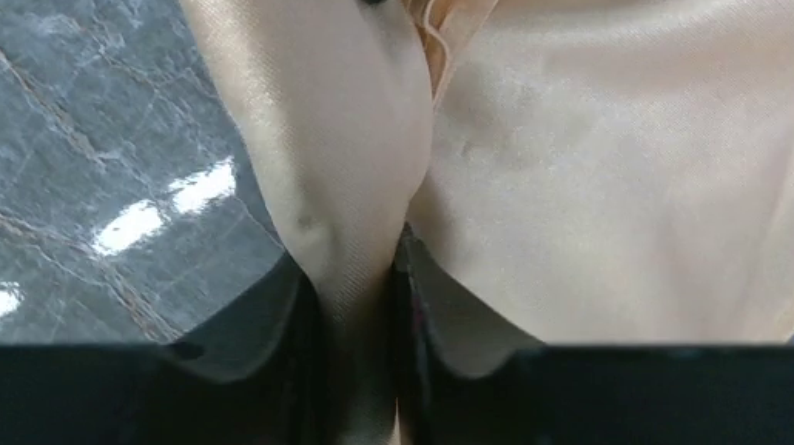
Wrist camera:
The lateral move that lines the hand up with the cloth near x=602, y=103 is 6.1 centimetres to the right.
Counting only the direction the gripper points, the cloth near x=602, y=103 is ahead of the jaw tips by 2.5 centimetres.
